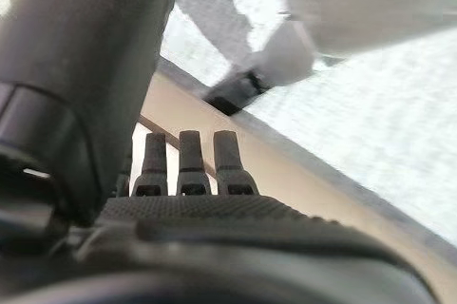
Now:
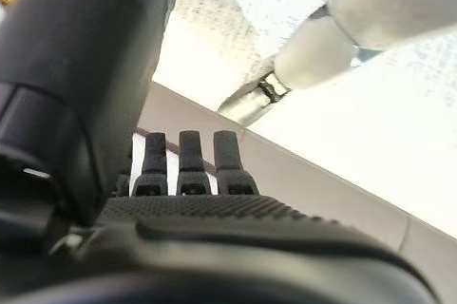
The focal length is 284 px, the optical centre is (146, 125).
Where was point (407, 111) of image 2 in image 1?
[374, 114]
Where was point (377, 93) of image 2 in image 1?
[349, 94]
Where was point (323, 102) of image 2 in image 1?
[298, 97]
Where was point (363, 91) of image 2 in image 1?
[336, 91]
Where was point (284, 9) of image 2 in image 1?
[274, 4]
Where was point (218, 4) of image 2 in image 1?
out of view
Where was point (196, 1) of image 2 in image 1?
out of view
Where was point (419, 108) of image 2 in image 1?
[386, 113]
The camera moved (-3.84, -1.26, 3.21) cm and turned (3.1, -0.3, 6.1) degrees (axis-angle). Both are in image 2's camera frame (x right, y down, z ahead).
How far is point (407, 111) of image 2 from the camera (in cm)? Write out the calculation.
Match in image 1: (374, 114)
Lens distortion: small
With the camera's turn undone = (374, 114) rotated by (-3.1, 0.3, -6.1) degrees = (374, 105)
Parallax in x = 374 − 407 = -33 px
Pixels from centre = 374 − 146 = 228 px
Depth = (focal length × move right − pixels from centre × move ahead) ÷ parallax = (284 × (-3.84) − 228 × 3.21) ÷ (-33) = (-1090.56 − 731.88) ÷ (-33) = -1822.44 ÷ (-33) = 55.2 cm
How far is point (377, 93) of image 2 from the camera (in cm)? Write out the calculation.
Match in image 1: (349, 94)
Lens distortion: small
With the camera's turn undone = (349, 94) rotated by (-3.1, 0.3, -6.1) degrees = (346, 88)
Parallax in x = 346 − 377 = -31 px
Pixels from centre = 346 − 146 = 200 px
Depth = (focal length × move right − pixels from centre × move ahead) ÷ parallax = (284 × (-3.84) − 200 × 3.21) ÷ (-31) = (-1090.56 − 642) ÷ (-31) = -1732.56 ÷ (-31) = 55.9 cm
